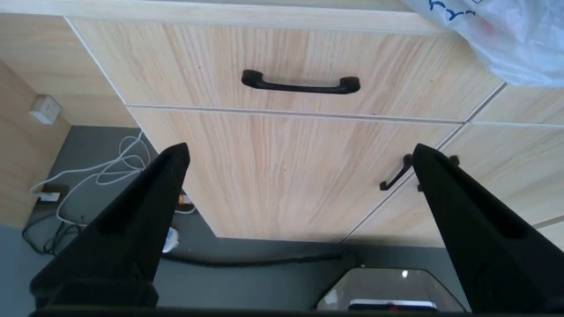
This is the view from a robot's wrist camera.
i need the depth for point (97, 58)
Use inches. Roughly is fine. 11
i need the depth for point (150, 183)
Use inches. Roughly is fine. 4
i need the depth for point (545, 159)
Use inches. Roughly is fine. 18
